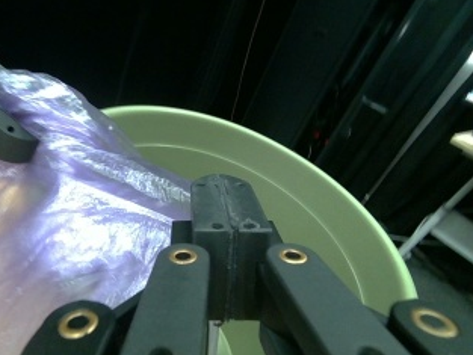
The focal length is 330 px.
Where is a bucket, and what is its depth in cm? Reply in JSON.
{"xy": [195, 144], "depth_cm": 28.2}
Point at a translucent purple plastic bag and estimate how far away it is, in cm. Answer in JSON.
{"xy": [86, 204], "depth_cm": 14.7}
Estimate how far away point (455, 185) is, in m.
1.592
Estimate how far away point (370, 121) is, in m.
1.862
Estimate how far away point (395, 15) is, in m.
1.415
